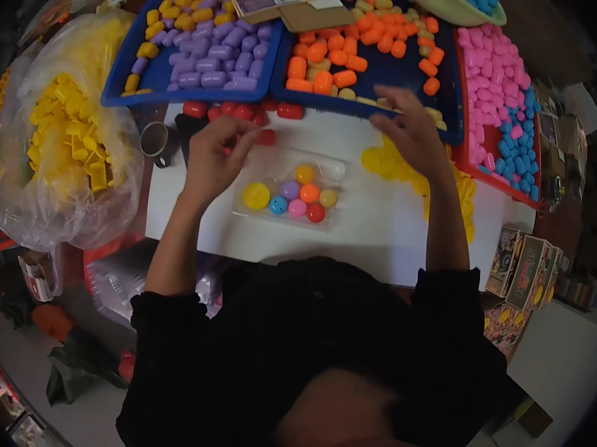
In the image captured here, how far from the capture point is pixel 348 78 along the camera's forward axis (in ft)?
1.197

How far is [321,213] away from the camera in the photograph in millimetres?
377

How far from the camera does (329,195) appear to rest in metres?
0.370

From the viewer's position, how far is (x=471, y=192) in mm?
396

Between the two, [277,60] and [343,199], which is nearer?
[277,60]

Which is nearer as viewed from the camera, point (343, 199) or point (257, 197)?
point (257, 197)

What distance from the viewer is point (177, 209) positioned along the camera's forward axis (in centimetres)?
26.5

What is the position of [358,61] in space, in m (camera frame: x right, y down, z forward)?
(0.121, -0.318, 0.357)

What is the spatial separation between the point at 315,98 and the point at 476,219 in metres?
0.481

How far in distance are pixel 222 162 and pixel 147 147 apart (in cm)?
23.2

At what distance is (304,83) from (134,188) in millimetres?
378

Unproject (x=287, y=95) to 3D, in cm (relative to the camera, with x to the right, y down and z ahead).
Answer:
(-1.6, -21.5, 34.4)

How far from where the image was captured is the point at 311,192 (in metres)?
0.374

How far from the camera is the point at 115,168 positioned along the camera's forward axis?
1.146ft

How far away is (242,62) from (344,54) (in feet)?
0.644

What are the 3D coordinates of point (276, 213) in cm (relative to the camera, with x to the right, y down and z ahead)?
(-3.6, -1.6, 37.2)

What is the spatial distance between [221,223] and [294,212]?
13.4cm

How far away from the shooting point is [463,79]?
322 millimetres

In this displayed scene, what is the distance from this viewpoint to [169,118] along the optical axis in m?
0.379

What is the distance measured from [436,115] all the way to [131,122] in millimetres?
625
